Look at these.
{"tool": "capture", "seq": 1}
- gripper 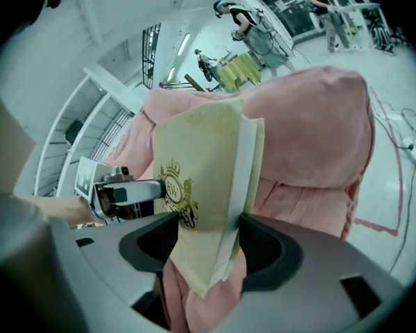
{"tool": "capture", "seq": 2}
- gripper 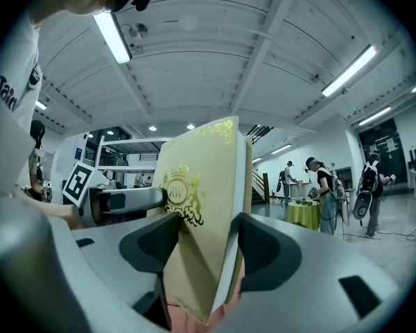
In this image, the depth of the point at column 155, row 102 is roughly 1.93 meters.
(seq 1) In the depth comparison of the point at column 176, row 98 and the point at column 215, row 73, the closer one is the point at column 176, row 98.
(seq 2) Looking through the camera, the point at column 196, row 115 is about 2.18 meters away.
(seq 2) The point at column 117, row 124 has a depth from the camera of 2.09 meters.
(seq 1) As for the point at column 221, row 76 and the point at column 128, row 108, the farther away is the point at column 221, row 76.
